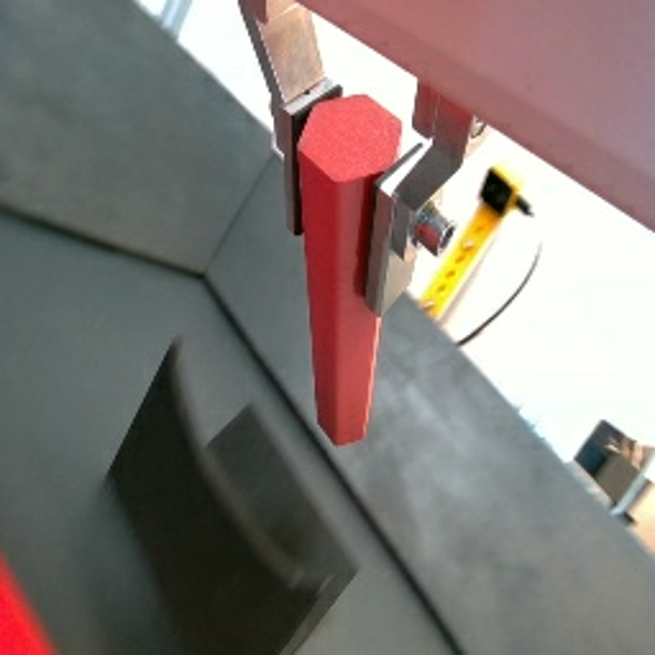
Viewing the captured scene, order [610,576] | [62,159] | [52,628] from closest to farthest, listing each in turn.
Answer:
[52,628], [62,159], [610,576]

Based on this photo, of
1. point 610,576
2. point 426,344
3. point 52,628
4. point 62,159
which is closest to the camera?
point 52,628

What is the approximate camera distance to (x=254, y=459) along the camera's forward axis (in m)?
0.290

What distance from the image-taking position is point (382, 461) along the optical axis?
0.412 meters

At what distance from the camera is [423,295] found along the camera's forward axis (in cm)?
57.9

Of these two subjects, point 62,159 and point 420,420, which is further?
point 420,420

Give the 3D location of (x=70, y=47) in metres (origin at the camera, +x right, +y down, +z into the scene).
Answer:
(-0.228, -0.194, 0.363)

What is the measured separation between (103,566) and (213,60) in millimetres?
837

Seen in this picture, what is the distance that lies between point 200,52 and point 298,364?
67.2cm

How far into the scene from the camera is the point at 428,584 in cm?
36.2

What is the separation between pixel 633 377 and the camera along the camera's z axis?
0.482m

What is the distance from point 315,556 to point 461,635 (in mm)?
175

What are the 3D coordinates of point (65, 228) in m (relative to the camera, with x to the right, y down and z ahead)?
(-0.230, -0.069, 0.359)

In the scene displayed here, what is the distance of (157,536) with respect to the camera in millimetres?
206

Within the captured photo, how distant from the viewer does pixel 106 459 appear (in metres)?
0.235

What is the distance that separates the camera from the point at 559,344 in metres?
0.527

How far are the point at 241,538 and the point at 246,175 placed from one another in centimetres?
47.3

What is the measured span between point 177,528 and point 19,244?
0.235 metres

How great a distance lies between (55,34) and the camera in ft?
1.156

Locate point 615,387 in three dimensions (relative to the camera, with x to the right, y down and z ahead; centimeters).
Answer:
(36.5, 5.3, 49.0)

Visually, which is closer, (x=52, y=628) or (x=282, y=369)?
(x=52, y=628)

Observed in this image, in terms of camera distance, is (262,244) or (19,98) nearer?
(19,98)

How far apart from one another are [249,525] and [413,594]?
243 mm
